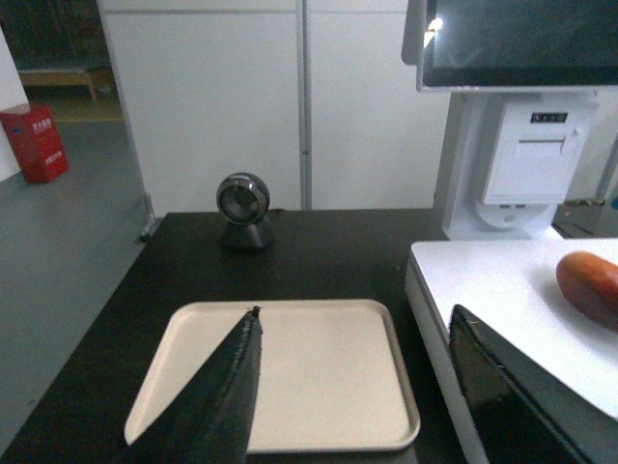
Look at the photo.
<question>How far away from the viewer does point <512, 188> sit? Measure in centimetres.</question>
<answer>55.0</answer>
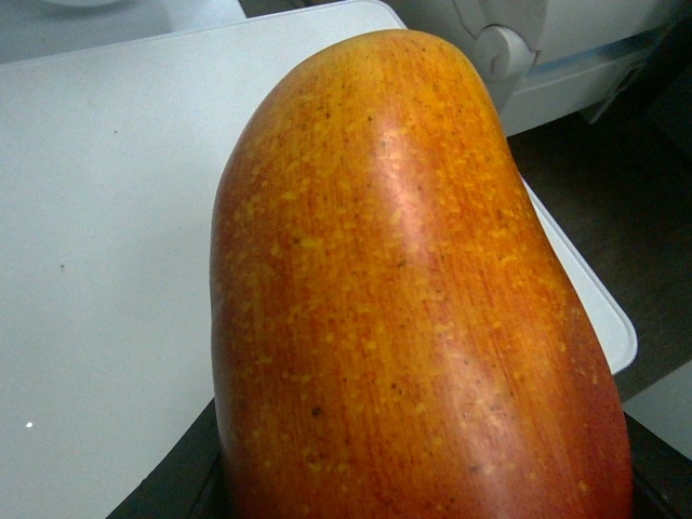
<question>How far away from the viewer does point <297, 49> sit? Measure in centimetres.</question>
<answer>25.7</answer>
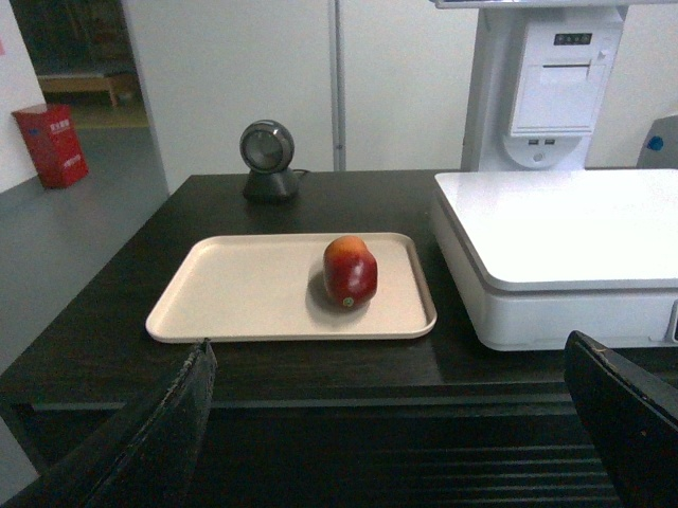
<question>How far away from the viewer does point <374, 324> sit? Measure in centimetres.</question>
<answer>44.0</answer>
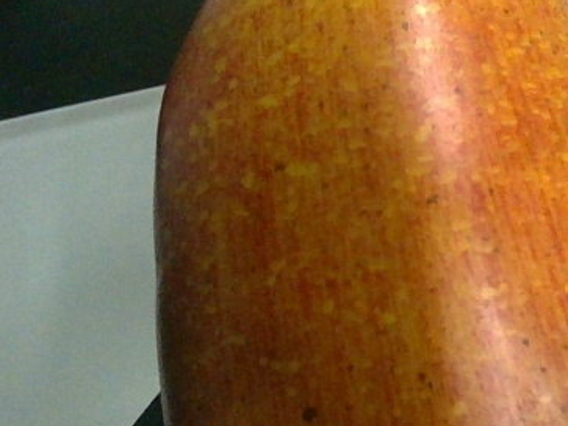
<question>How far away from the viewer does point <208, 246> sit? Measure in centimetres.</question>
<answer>6.6</answer>
